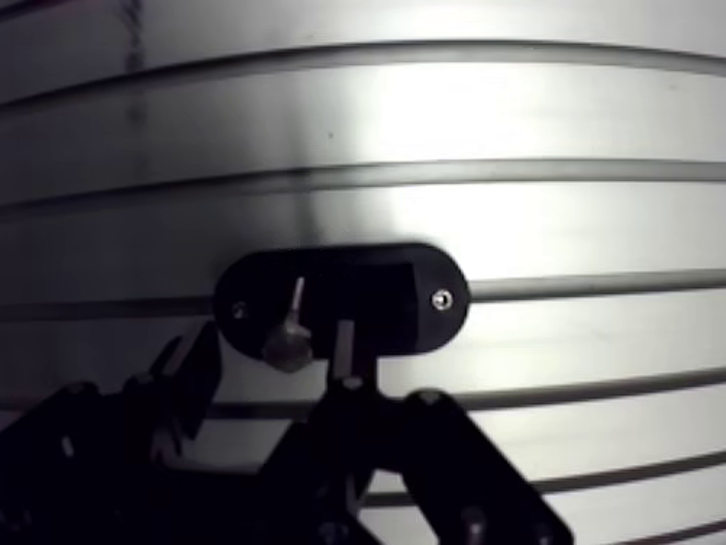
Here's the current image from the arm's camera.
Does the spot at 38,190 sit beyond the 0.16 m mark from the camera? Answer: Yes
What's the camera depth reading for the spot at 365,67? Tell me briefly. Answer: From where the picture was taken, the spot at 365,67 is about 0.210 m away.
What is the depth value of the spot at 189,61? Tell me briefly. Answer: The spot at 189,61 sits 0.213 m from the camera.
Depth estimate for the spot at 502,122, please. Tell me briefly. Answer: Seen from the camera, the spot at 502,122 lies at a depth of 0.212 m.
